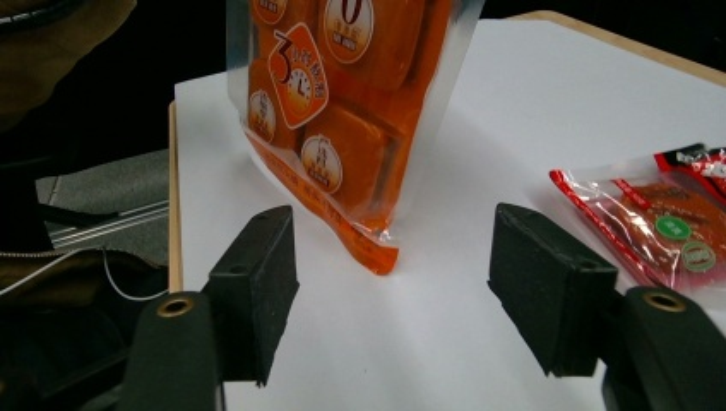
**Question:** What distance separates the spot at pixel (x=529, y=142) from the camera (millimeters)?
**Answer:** 319 millimeters.

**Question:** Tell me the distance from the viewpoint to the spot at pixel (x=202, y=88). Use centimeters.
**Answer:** 44.5 centimeters.

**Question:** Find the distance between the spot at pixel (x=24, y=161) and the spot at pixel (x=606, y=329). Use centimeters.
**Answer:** 44.8 centimeters.

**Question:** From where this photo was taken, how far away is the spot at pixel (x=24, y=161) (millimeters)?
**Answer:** 337 millimeters.

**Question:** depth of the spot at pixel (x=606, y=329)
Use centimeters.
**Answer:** 7.0 centimeters.

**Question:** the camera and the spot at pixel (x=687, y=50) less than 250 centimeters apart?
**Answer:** Yep.

